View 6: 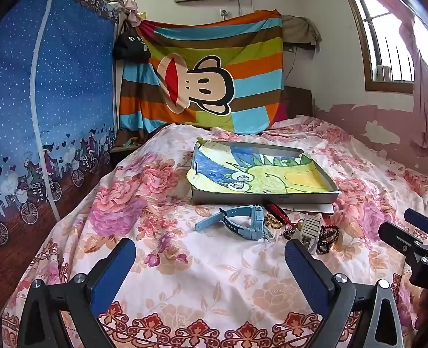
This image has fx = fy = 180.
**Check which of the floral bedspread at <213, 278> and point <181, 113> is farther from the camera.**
Point <181, 113>

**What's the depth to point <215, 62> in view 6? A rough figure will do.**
1.5 metres

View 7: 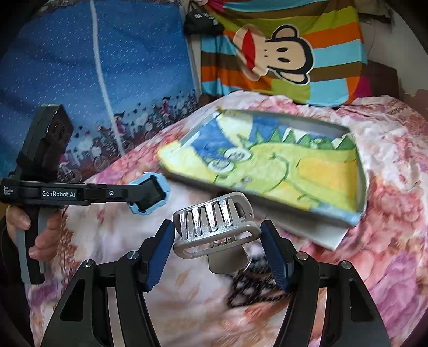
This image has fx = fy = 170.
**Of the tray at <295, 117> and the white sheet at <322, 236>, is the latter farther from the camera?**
No

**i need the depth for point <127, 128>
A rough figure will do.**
0.9 metres

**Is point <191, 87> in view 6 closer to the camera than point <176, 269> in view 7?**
No

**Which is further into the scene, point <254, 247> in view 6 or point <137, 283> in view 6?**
Point <254, 247> in view 6

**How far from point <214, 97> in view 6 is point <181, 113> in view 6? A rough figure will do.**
0.4 metres

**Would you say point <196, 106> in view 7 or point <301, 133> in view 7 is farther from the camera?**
Point <196, 106> in view 7

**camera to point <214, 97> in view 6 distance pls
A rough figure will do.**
1.5 metres

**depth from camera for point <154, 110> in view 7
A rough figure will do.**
1.0 metres

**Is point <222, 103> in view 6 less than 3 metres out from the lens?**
Yes

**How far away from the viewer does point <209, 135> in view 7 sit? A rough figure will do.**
0.4 metres

